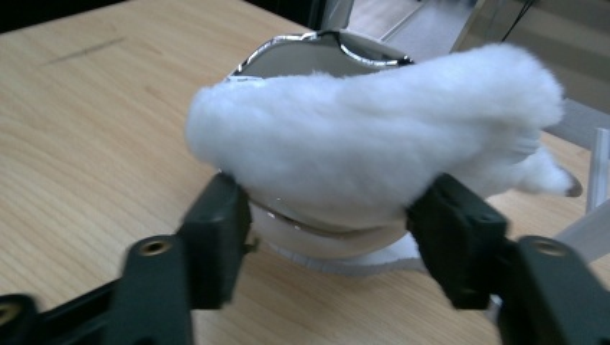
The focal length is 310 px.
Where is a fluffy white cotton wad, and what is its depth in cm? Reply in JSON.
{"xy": [373, 132], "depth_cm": 8.2}
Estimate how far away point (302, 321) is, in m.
0.183
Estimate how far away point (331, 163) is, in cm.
8.4
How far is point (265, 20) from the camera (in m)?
0.440
